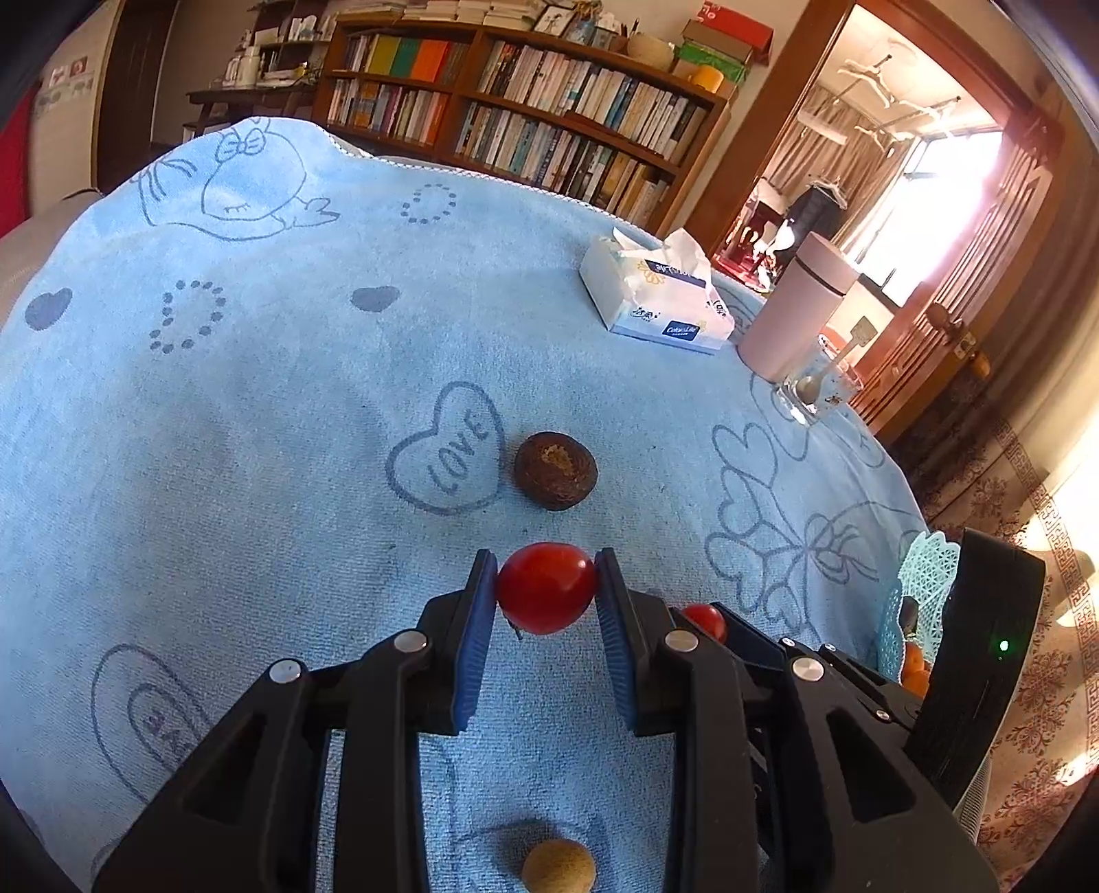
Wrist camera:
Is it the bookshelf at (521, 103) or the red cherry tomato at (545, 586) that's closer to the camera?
The red cherry tomato is nearer.
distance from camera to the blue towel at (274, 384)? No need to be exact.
It's 18cm away.
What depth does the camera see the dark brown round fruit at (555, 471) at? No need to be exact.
19cm from the camera.
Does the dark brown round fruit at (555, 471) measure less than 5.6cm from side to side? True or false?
True.
